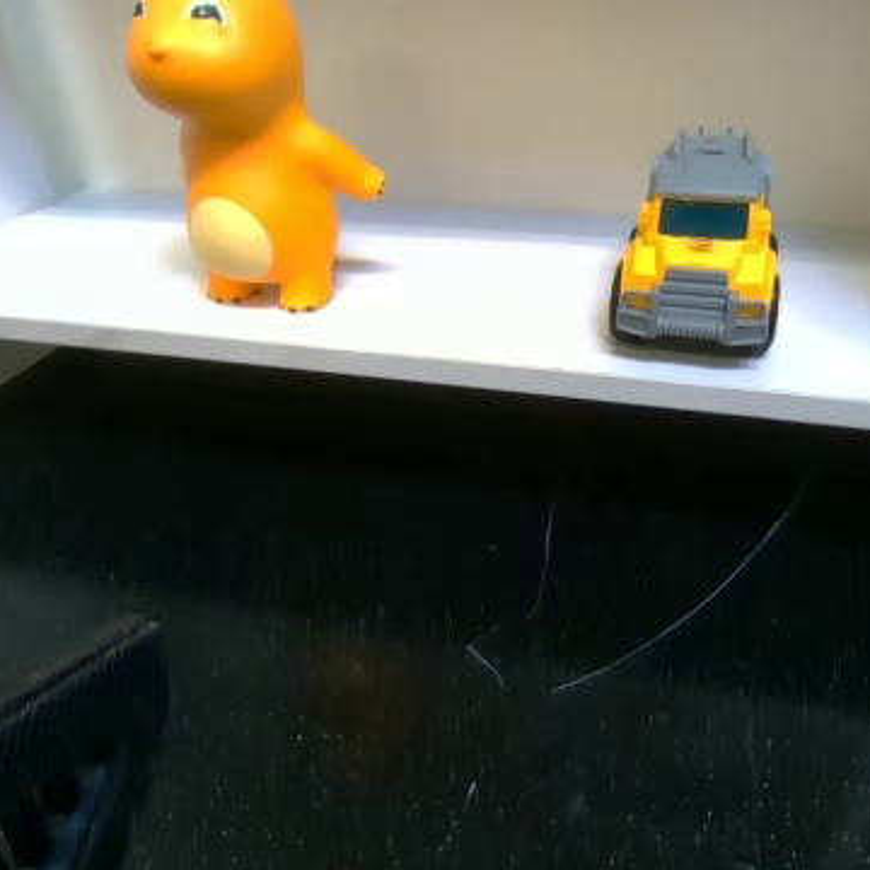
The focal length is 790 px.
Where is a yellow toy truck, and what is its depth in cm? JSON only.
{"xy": [699, 286], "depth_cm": 28.0}
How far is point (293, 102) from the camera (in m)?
0.315
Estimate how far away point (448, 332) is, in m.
0.332
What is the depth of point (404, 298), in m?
0.364
